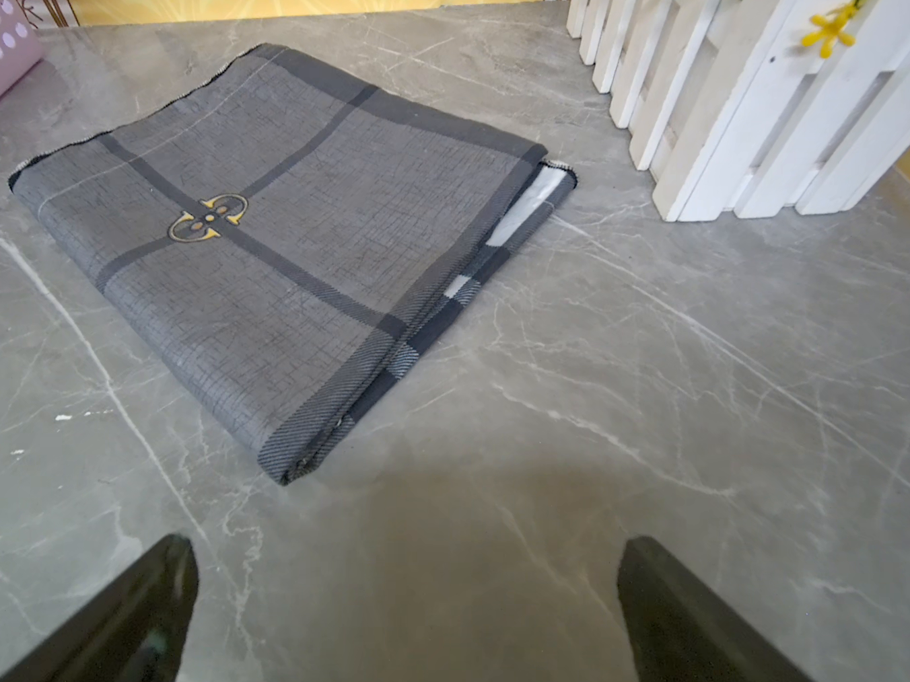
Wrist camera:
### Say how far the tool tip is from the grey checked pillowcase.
Right now, the grey checked pillowcase is 16.7 centimetres from the gripper tips.

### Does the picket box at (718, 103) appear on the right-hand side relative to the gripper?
Yes

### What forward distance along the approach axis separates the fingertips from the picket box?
Only counting the approach direction, the picket box is forward of the fingertip plane by 13.9 centimetres.

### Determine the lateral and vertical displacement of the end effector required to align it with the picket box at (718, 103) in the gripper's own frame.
In the tool frame, pointing the fingers straight at the picket box at (718, 103) calls for a shift of 13.2 centimetres to the right and 7.2 centimetres up.

